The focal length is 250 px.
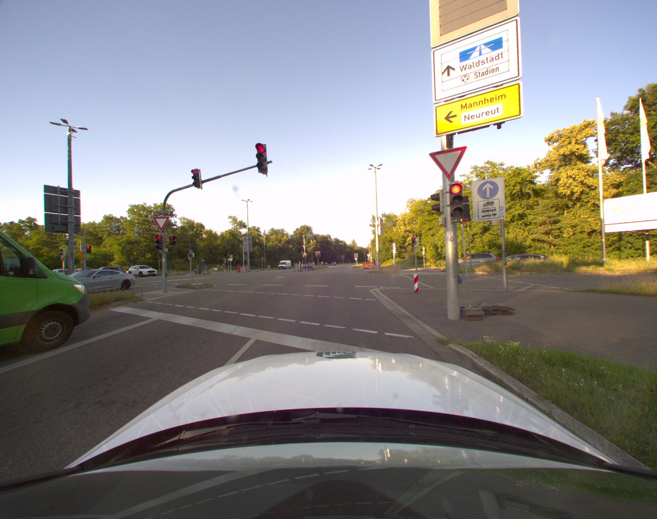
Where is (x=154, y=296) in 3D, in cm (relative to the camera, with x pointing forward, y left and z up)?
(1177, 856, -180)

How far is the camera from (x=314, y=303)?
28.1ft

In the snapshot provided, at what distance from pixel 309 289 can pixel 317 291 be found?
80 cm

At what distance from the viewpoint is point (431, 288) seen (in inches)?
450

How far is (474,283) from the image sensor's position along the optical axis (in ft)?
41.2

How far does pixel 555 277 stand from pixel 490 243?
2600cm

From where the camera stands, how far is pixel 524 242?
35.7m

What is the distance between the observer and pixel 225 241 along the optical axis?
6582 cm

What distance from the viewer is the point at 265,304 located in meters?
8.54

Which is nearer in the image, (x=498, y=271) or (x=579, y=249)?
(x=498, y=271)

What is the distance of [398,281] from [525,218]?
133 ft

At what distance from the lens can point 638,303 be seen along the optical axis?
635 cm

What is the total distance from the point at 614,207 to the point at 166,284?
31.2 metres

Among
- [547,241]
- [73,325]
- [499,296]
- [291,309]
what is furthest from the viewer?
[547,241]

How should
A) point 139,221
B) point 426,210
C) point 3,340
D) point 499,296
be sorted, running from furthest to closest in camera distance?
point 139,221 > point 426,210 > point 499,296 > point 3,340

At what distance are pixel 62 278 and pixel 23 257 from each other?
0.74 m

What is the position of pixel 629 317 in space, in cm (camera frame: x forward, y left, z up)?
(516, -623, -124)

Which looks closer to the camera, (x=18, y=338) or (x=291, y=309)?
(x=18, y=338)

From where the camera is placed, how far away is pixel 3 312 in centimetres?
378

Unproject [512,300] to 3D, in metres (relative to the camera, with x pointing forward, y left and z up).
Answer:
(7.61, -5.54, -1.31)

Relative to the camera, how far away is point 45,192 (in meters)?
21.5

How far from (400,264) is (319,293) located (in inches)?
1678

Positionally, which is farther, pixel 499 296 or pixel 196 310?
pixel 499 296
